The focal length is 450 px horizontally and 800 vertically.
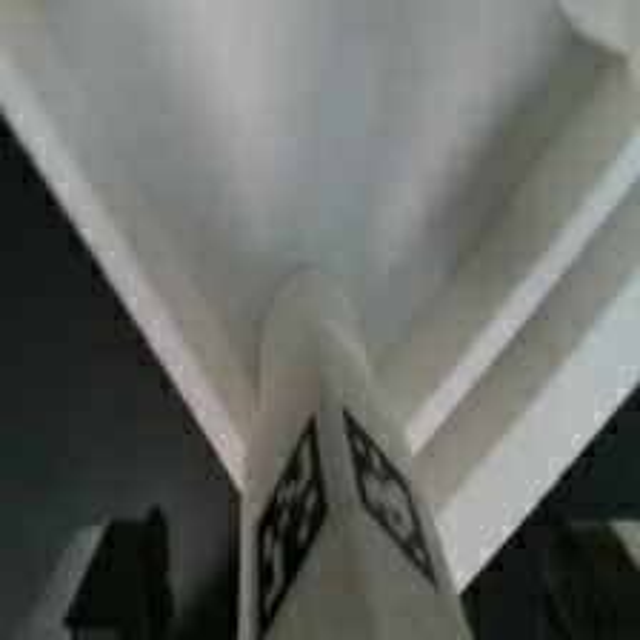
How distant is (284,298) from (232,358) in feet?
0.070

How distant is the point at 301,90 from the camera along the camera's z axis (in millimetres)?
134

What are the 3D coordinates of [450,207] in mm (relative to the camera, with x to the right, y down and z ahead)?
(41, -20, 148)

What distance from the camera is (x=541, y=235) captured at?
0.434 ft

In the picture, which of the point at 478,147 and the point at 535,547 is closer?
the point at 478,147

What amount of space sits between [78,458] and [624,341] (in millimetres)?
174

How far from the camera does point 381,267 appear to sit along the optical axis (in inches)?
5.86

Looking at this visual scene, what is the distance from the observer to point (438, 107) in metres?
0.140

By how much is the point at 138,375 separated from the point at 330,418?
8.4cm

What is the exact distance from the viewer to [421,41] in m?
0.136

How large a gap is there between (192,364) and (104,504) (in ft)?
0.204

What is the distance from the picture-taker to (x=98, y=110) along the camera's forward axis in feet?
0.415

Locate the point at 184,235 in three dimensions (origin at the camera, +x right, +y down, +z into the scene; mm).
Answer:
(-43, -14, 138)

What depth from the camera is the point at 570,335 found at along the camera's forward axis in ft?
0.454

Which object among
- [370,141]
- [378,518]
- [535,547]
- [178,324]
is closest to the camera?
[378,518]

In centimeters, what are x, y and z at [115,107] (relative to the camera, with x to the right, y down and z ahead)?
(-5.9, -3.3, 12.7)

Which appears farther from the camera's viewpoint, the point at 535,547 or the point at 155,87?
the point at 535,547

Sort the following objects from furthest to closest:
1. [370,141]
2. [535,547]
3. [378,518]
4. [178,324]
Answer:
[535,547]
[370,141]
[178,324]
[378,518]

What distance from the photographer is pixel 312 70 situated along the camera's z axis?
13.3 cm

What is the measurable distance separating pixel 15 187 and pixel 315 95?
87 millimetres

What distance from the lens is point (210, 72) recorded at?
129 millimetres
